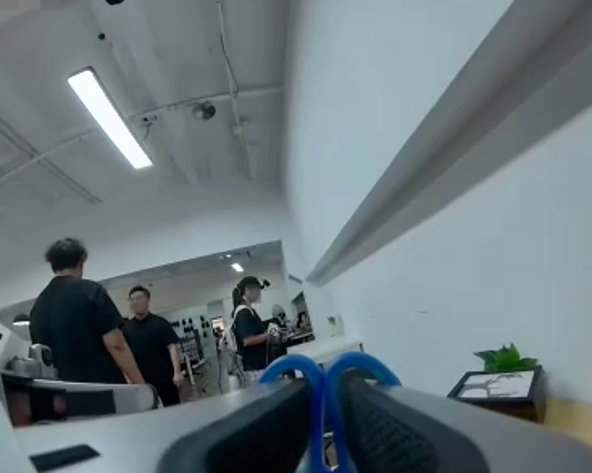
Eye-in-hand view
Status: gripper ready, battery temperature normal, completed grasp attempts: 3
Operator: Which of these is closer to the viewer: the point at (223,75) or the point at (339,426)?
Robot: The point at (339,426)
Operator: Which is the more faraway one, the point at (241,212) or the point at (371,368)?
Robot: The point at (241,212)
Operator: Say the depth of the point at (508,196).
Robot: 0.469 metres
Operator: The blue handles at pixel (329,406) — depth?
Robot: 0.096 metres
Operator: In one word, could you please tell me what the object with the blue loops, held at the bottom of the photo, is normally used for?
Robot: Cutting
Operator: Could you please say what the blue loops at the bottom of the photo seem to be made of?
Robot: Blue plastic
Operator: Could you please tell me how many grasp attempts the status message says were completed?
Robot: 3 grasp attempts
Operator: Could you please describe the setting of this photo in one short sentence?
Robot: It is an indoor room with white walls, ceiling lights and a few people standing in the background.
